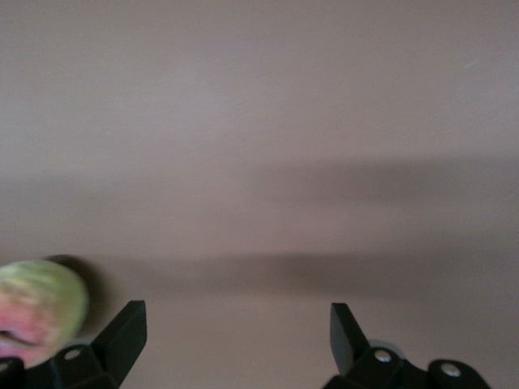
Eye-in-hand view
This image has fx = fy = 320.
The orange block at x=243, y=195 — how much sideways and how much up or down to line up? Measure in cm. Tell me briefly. I can't spot any orange block.
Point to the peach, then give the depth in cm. x=36, y=312, 22.6 cm
